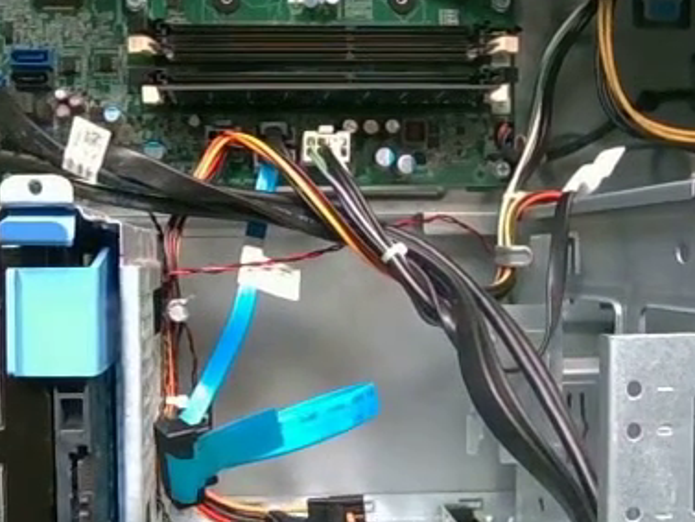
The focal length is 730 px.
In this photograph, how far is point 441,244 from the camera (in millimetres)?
332

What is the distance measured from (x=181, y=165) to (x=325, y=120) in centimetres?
6.4

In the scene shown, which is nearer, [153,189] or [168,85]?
[153,189]

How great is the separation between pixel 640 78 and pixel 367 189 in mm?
134

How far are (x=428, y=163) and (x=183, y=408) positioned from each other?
0.149 metres

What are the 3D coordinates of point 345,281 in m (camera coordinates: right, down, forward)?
(-0.002, 0.009, 0.337)

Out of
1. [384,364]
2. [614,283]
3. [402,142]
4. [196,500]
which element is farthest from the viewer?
[384,364]

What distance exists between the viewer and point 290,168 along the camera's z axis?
266 millimetres

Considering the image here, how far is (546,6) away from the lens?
1.113 ft

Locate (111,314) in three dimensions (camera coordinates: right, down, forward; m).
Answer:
(-0.060, 0.014, 0.180)

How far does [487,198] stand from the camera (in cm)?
33.6

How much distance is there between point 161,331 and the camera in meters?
0.245

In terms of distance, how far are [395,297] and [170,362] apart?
123 mm

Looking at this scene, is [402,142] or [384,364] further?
[384,364]

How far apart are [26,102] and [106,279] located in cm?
15.3

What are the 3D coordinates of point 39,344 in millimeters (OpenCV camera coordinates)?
(-73, 20, 165)

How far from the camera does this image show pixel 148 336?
20.3 centimetres

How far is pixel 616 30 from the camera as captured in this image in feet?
1.129

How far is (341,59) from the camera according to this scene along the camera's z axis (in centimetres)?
31.0

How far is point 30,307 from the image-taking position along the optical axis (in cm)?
16.5

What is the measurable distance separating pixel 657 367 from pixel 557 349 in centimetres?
9.1

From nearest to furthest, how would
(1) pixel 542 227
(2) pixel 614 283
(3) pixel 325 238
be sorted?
(2) pixel 614 283
(3) pixel 325 238
(1) pixel 542 227

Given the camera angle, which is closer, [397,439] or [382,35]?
[382,35]
